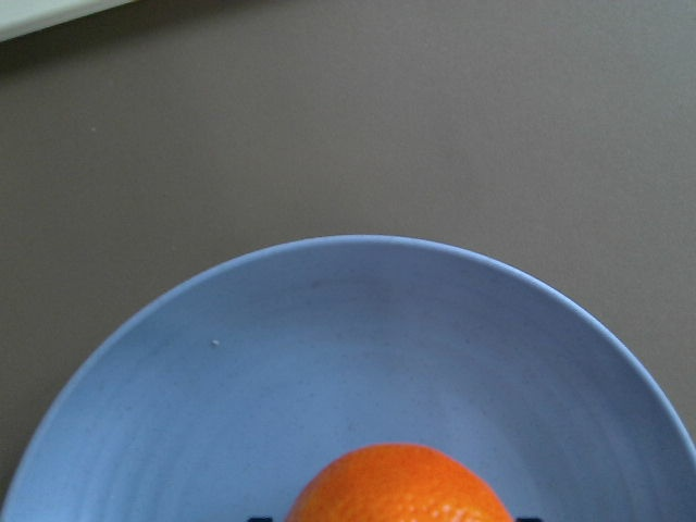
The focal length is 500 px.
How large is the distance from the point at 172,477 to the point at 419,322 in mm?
102

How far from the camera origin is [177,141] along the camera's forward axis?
0.626ft

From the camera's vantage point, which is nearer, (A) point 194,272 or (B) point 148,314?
(B) point 148,314

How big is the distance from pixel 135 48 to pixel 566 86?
0.17 m

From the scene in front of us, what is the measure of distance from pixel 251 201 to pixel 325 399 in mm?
78

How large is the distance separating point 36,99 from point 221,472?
0.509 ft

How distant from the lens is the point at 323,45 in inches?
7.68

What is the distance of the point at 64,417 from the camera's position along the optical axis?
0.521ft

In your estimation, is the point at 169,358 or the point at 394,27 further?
the point at 394,27

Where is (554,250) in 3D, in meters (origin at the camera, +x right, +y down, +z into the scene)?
(0.078, -0.003, 0.192)

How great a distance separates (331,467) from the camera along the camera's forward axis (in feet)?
0.43

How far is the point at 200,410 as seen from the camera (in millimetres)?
176

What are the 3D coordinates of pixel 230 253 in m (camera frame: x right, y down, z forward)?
(-0.045, -0.002, 0.189)

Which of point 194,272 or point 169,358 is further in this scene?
point 194,272

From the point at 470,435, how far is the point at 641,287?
0.284ft

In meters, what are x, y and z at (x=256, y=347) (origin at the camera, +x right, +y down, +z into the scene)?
(-0.033, 0.031, 0.176)

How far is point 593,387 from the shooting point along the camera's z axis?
17.3cm

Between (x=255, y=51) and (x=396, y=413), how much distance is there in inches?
5.75

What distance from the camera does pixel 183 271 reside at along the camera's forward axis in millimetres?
188

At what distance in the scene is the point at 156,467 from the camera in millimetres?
173

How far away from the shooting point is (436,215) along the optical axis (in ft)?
0.63
